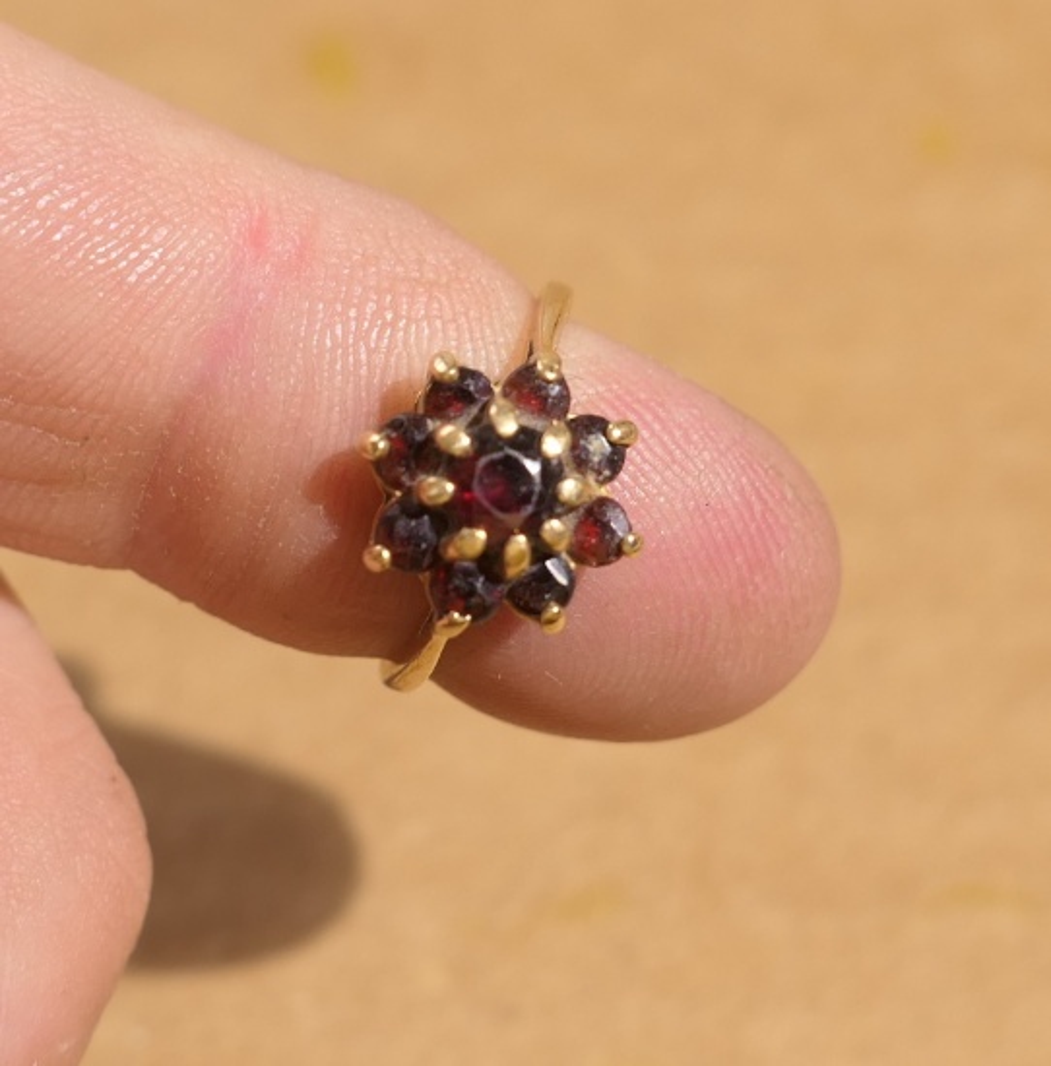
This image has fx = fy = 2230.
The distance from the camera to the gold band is 94 millimeters.
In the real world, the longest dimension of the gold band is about 19 millimeters.
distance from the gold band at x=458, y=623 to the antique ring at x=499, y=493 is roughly 6 millimeters
